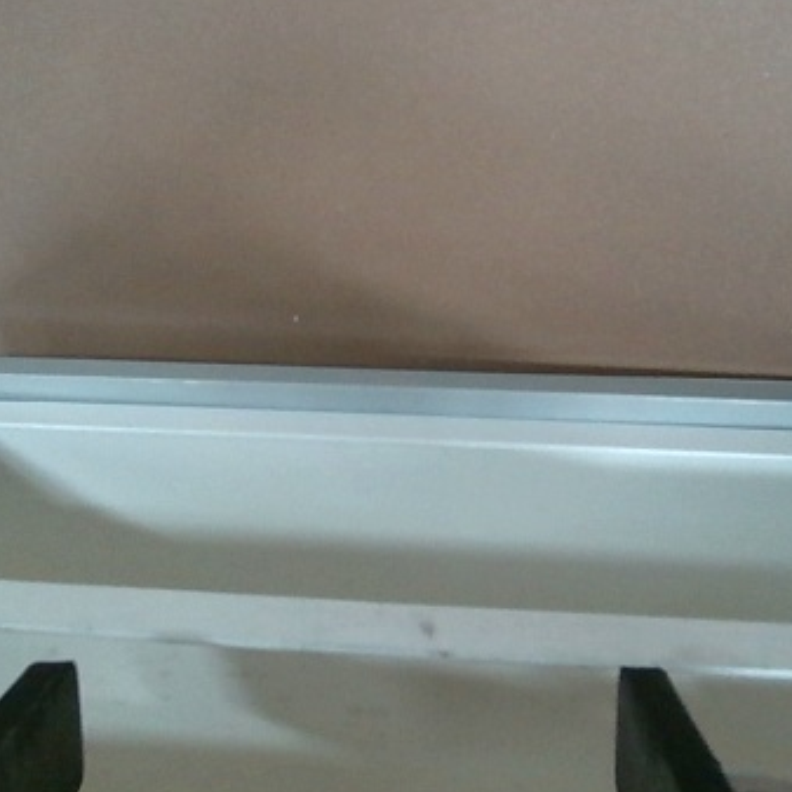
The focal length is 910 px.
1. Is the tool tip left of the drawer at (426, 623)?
Yes
